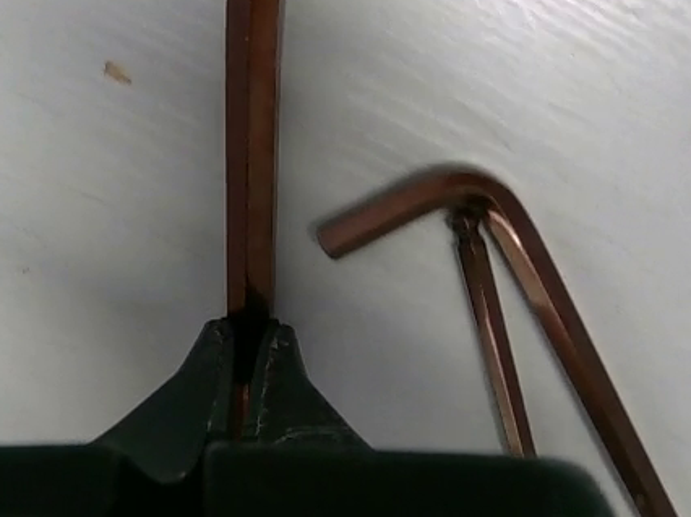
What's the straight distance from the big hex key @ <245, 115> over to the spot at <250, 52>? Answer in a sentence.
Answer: The distance of the big hex key @ <245, 115> from the spot at <250, 52> is about 1.2 cm.
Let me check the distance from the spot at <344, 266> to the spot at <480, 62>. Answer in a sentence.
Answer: Measured in 3D, the distance from the spot at <344, 266> to the spot at <480, 62> is 5.1 cm.
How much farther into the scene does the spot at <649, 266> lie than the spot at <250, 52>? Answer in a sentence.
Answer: In this image, the spot at <649, 266> is behind the spot at <250, 52> by roughly 2.0 cm.
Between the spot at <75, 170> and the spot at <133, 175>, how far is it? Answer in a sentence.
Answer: Measured in 3D, the distance from the spot at <133, 175> to the spot at <75, 170> is 1.3 cm.
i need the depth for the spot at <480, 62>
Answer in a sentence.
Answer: From the lens, the spot at <480, 62> is about 12.7 cm away.
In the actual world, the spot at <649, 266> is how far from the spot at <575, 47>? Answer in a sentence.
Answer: The straight-line distance between the spot at <649, 266> and the spot at <575, 47> is 5.1 cm.
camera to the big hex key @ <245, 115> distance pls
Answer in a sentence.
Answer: The big hex key @ <245, 115> sits 12.9 cm from the camera.
